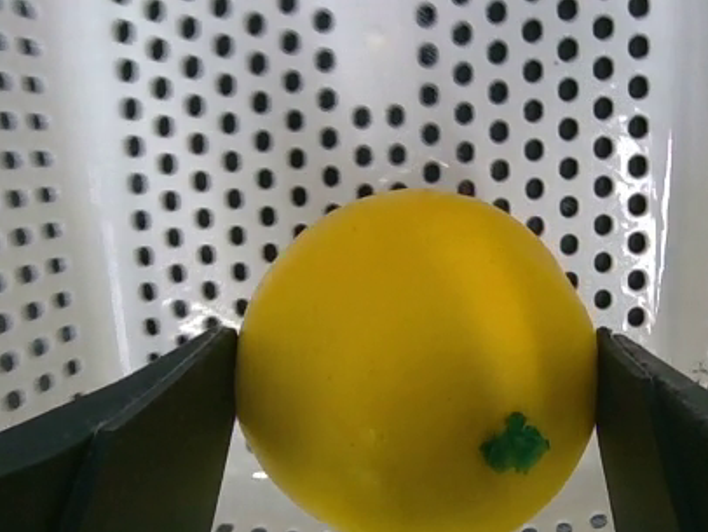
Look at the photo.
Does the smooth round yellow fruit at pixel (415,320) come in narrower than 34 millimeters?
No

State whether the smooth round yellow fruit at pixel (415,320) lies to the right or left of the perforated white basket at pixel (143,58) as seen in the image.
Right

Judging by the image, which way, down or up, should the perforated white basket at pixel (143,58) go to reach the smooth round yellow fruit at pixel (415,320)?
Down

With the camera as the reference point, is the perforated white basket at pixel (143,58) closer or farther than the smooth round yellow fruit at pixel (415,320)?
Farther

